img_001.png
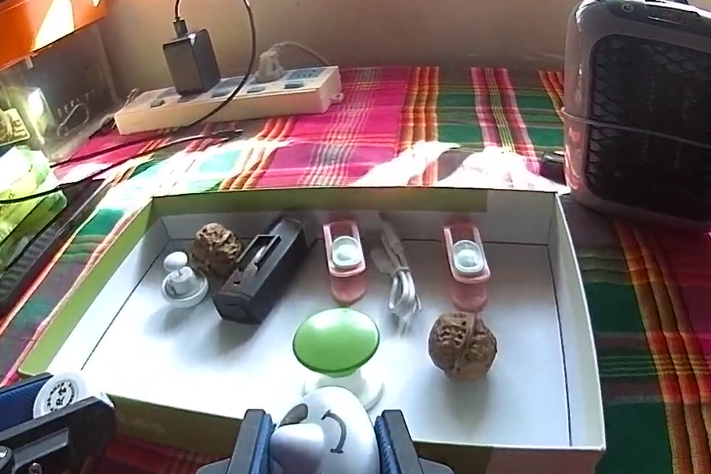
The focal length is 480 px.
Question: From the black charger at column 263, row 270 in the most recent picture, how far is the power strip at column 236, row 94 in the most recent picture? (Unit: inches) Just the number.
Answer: 11.4

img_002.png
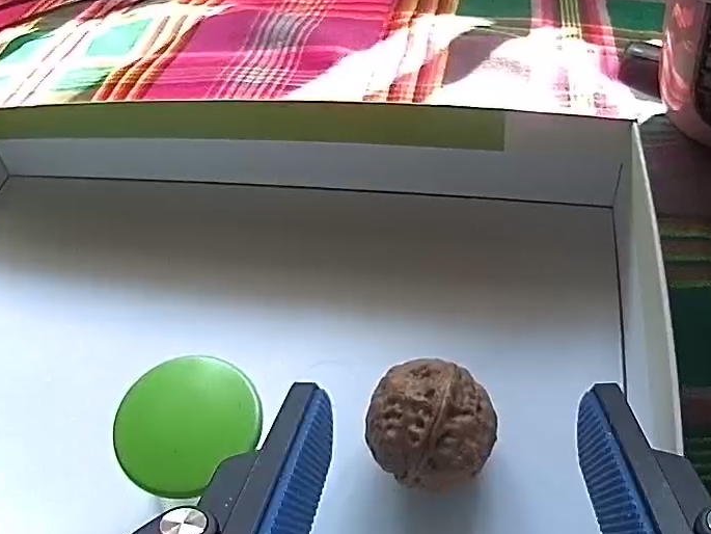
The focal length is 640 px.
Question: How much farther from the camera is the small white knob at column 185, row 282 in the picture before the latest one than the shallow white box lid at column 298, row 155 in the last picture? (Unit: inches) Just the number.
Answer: 2.0

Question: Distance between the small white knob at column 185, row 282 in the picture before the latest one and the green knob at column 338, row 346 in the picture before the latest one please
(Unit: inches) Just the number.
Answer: 4.2

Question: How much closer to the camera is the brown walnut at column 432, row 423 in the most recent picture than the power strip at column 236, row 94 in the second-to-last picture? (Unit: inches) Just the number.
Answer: 12.6

